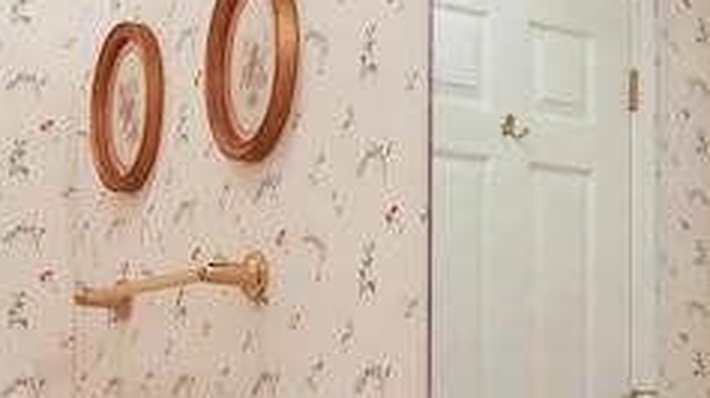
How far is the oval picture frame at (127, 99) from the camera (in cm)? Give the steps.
Endpoints: (127, 20), (127, 198)
True size ≈ 30.0 cm
Apparent size = 198 - 20 = 178 px
Focal length ≈ 1440 px
Depth = focal length * true size / apparent size = 1440 * 30.0 / 178 = 242.7 cm
